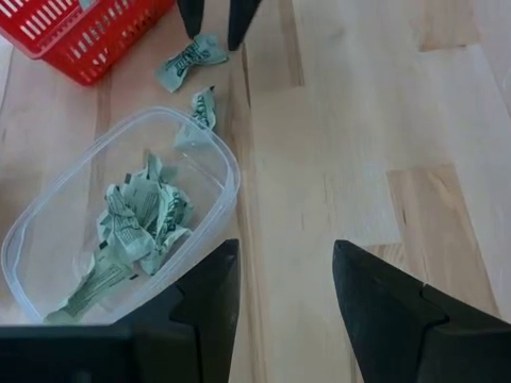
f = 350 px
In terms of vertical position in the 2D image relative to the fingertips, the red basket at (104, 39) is further up.
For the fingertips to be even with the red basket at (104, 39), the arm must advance 20.9 cm.
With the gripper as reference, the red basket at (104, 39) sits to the left.
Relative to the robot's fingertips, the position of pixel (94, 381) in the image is lower.
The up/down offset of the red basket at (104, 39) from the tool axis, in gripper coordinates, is 7.9 cm up.
